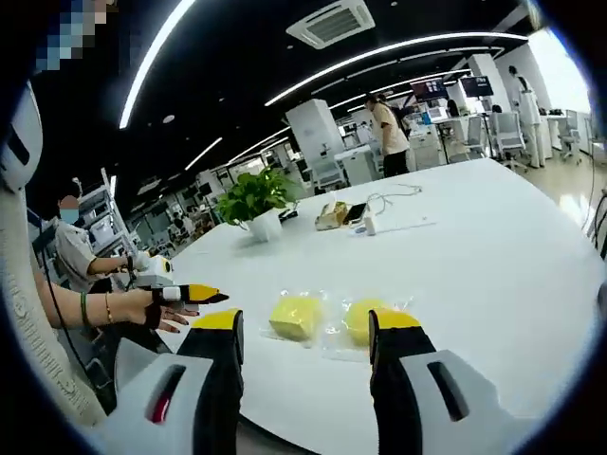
Is distance camera to the point at column 361, row 99 smaller than 7 feet? Answer yes or no. -> No
the point at column 350, row 376 vs the point at column 358, row 86, which is further away -> The point at column 358, row 86
From this vantage point, how far off is the point at column 306, row 218? -> 3.3 feet
Estimate depth: the point at column 380, row 302. -> 1.0 feet
Give me the depth of the point at column 317, row 188. -> 12.4 feet
Can you tell how far the point at column 334, row 170 is from the camera? -> 11.2 feet
